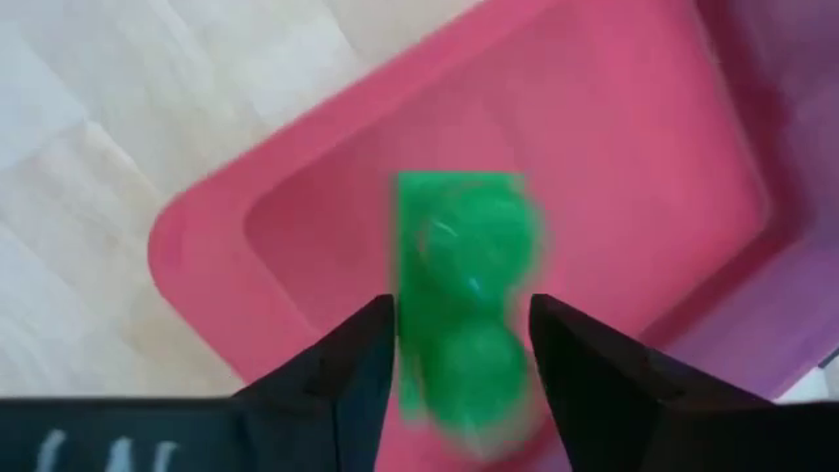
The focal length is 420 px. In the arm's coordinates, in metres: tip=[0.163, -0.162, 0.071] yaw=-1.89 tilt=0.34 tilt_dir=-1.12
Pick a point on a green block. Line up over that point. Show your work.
Green block: at (459, 302)
Spot straight below the gripper: (462, 309)
Error right in the picture ≈ -0.007 m
Error up in the picture ≈ 0.008 m
Picture right, in the arm's axes = (cos(yaw), sin(yaw)) = (cos(-1.89), sin(-1.89)) = (-0.314, -0.949)
Picture up, in the arm's axes = (-sin(yaw), cos(yaw)) = (0.949, -0.314)
Move = error right × picture right + error up × picture up = -0.007 × (-0.314, -0.949) + 0.008 × (0.949, -0.314) = (0.010, 0.004) m
Goal = tip + move = (0.163, -0.162) + (0.010, 0.004) = (0.173, -0.158) m
Distance to move = √(0.010² + 0.004²) = 0.011 m
Lined up before moving (within 0.02 m)? 0.011 < 0.02, so yes
